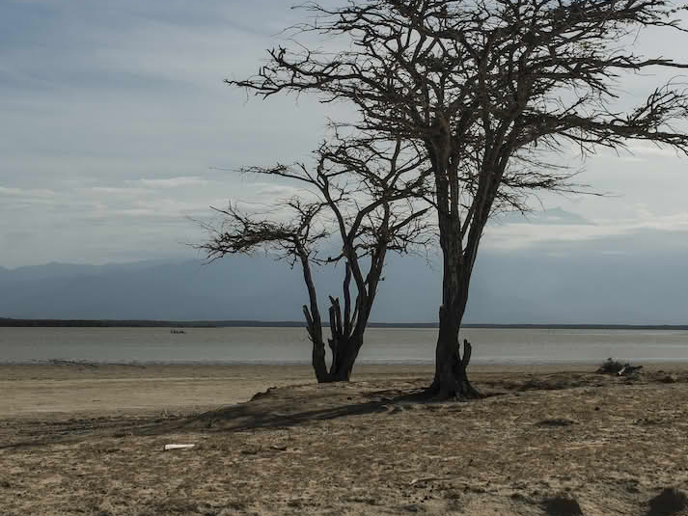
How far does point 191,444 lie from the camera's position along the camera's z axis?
9.72 metres

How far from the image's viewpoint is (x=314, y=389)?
15.1 m

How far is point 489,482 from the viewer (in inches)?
307

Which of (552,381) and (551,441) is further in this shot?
(552,381)

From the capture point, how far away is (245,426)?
1152 cm

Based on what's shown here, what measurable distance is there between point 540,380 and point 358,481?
394 inches

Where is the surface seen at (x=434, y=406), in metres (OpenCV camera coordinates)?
(1.11, 1.83, 13.07)

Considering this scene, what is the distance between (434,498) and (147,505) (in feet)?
6.45

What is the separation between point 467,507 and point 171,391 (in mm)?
18795

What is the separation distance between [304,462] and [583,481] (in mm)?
2282

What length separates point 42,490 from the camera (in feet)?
25.0

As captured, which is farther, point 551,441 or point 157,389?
point 157,389

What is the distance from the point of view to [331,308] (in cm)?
2136

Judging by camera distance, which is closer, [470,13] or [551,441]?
[551,441]

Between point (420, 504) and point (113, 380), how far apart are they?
23.2 m

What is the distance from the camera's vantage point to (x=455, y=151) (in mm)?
15358

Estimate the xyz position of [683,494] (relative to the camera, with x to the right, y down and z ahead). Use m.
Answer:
(2.26, 1.58, 7.22)

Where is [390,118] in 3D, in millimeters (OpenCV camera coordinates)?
(642, -1960, 14890)

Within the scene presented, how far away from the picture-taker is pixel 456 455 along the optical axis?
29.6ft

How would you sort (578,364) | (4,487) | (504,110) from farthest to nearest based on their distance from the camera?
(578,364) → (504,110) → (4,487)

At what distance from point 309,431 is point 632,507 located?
4146 mm

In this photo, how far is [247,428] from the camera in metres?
11.3

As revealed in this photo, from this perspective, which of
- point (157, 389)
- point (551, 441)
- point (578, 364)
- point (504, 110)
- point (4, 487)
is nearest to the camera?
point (4, 487)
